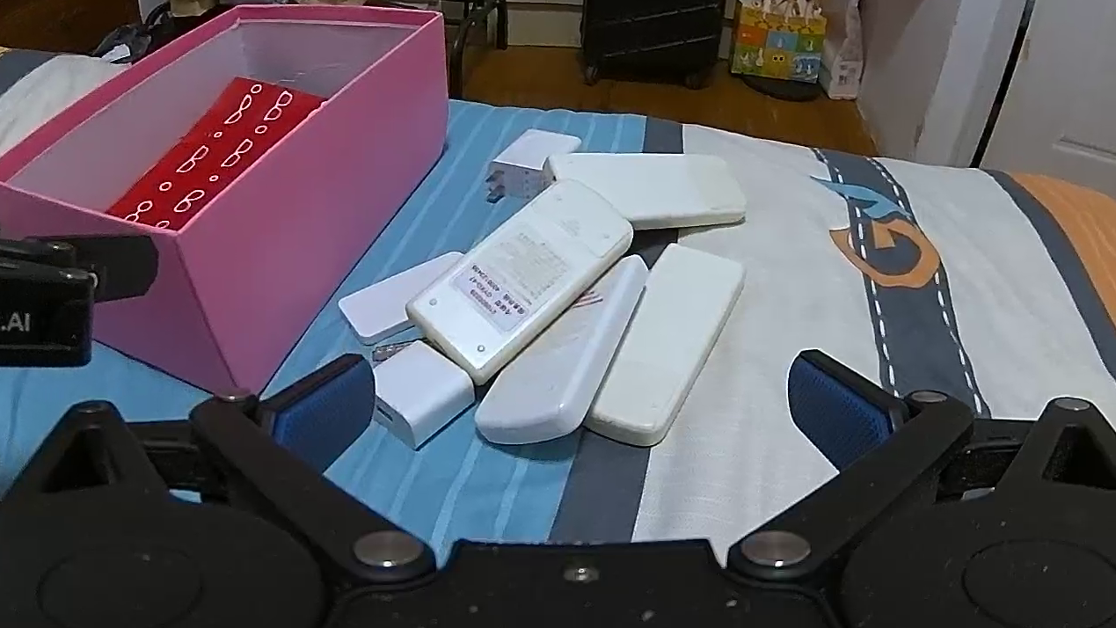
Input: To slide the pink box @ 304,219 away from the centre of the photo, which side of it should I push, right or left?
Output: Right.
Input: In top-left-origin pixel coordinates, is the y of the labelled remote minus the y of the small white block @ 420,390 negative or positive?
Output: Negative.
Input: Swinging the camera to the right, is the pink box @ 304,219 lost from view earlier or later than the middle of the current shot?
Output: Earlier.
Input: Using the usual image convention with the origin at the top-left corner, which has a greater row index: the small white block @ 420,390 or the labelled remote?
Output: The small white block.
